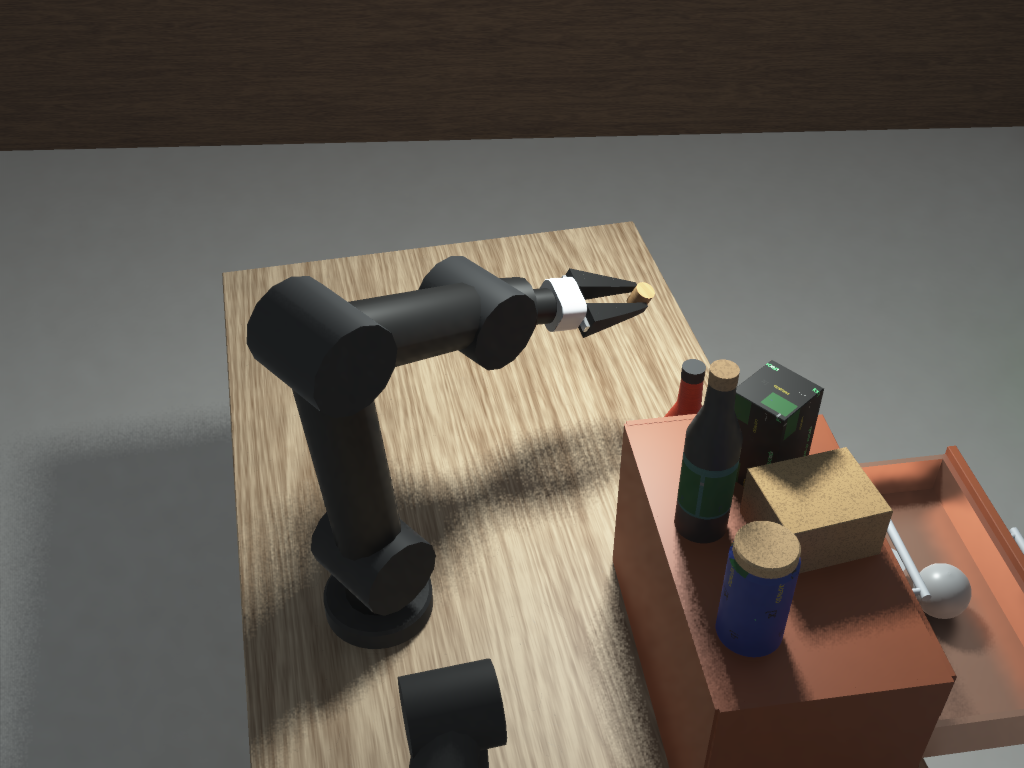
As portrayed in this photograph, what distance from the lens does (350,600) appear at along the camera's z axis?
1.509 metres

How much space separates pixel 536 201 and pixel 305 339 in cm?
269.6

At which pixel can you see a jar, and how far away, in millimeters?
(758, 588), 1111 millimeters

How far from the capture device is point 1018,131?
413.8cm

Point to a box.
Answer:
(820,506)

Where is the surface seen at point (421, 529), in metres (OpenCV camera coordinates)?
(-0.129, 0.208, 1.663)

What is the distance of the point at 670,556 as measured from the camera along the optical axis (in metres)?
1.288

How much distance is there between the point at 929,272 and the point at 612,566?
2268 millimetres

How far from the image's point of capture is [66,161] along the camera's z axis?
3.990 meters

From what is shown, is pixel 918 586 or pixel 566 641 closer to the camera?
pixel 918 586

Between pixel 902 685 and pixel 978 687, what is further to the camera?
pixel 978 687

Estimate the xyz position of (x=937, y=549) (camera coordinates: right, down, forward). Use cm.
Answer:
(55.2, 21.5, 151.0)

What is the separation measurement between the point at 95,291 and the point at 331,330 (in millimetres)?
2502

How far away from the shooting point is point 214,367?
3169 millimetres

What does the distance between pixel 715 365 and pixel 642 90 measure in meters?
3.006

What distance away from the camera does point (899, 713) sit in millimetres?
1190

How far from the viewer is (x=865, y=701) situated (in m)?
1.165

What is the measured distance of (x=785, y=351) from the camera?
3217mm

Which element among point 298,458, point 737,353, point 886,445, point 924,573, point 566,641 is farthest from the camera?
point 737,353
